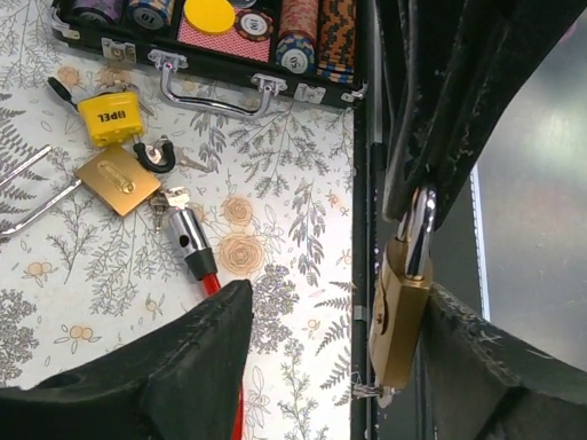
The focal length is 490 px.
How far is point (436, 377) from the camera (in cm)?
12.5
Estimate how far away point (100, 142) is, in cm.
42.7
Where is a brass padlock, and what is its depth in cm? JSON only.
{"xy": [399, 309], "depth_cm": 12.4}
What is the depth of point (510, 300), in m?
0.528
